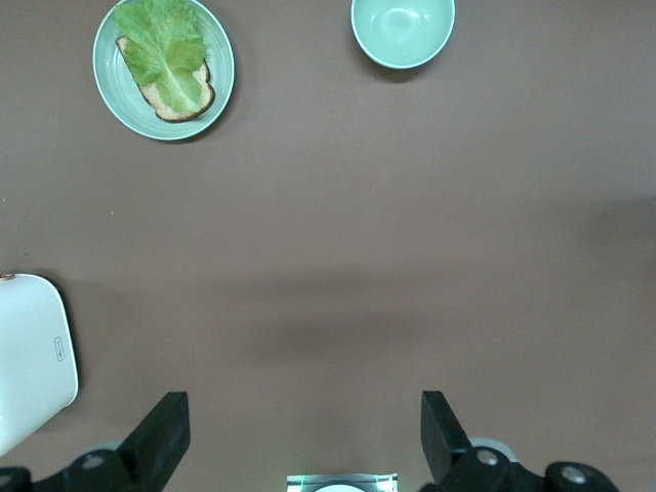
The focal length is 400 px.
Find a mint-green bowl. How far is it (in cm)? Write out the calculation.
Pixel: (400, 33)
Edge pixels: (355, 34), (450, 34)
Size in pixels = 450 − 355 = 95 px
Actual size ≈ 12.6 cm
Distance from the camera = focal length × actual size / size in pixels = 400 × 12.6 / 95 = 53.1 cm
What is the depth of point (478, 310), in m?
0.635
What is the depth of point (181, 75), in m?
0.546
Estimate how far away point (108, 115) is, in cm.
58.8
